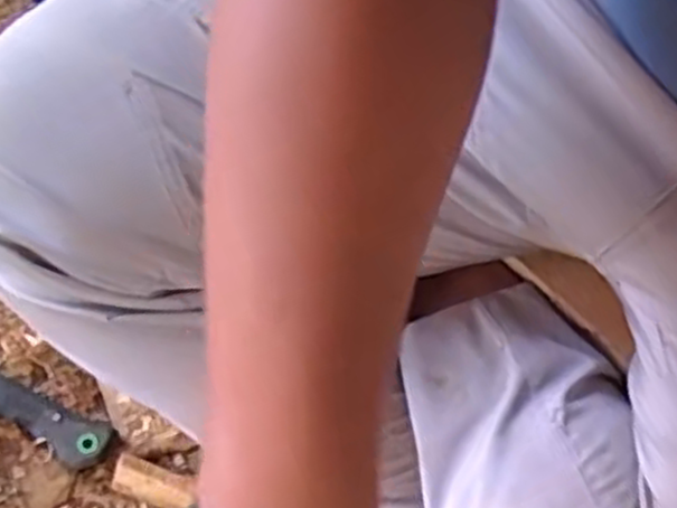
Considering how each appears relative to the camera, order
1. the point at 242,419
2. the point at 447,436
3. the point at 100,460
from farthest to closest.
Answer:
1. the point at 100,460
2. the point at 447,436
3. the point at 242,419

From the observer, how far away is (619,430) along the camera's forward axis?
43.6 centimetres

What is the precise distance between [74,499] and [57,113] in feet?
0.845

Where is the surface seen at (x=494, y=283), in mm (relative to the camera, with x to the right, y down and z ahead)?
(90, 17, 505)

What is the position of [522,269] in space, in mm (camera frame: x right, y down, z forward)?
(106, 8, 503)

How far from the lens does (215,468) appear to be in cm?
26.6

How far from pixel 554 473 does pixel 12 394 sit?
0.340 metres

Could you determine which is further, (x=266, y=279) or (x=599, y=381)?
(x=599, y=381)

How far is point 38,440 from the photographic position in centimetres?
55.1

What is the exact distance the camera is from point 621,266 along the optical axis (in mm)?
398

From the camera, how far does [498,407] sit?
1.479ft

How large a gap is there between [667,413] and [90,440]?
1.116ft

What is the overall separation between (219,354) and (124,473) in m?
0.316

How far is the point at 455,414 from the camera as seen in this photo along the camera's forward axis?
0.460 meters

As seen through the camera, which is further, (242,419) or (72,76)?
(72,76)

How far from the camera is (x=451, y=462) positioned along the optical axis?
45.5cm

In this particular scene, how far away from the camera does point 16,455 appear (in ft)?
1.794

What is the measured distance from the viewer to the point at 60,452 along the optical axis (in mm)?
547

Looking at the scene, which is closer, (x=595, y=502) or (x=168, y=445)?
(x=595, y=502)

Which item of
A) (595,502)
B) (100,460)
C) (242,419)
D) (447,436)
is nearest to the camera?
(242,419)

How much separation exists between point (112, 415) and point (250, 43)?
0.363 meters

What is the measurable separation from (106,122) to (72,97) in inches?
0.96

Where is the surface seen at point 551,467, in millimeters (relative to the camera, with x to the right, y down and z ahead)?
(100, 100, 417)
